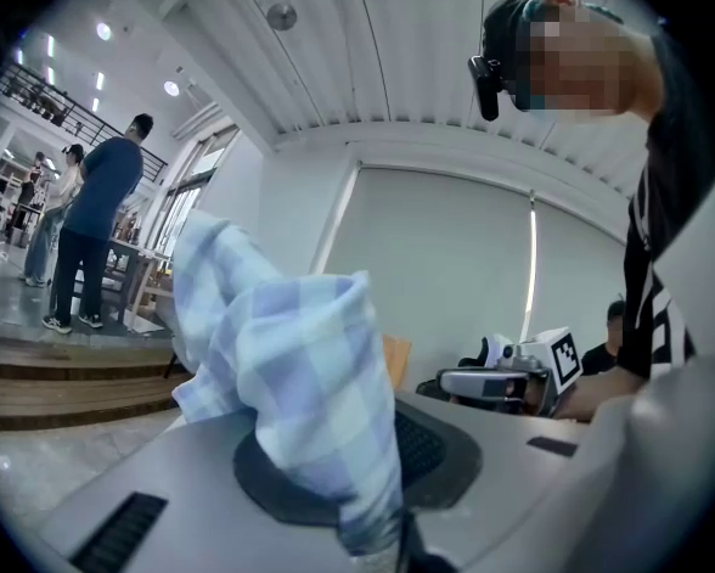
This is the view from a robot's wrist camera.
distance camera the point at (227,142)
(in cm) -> Its depth is about 284.5 centimeters.
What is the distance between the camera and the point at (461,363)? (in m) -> About 0.922 meters from the camera.
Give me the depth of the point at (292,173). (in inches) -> About 67.8 inches.
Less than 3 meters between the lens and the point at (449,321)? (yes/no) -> yes
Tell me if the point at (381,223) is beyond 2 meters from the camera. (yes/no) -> no
